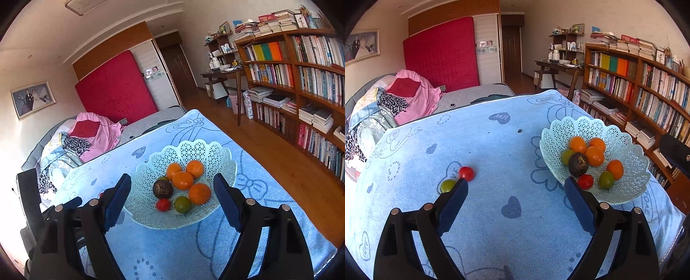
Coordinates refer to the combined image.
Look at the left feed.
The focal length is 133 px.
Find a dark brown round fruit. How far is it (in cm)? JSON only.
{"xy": [163, 189], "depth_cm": 23.9}
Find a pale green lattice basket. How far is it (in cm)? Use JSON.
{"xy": [194, 146], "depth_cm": 30.7}
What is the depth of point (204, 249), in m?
0.139
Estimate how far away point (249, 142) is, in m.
1.336
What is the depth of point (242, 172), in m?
0.235
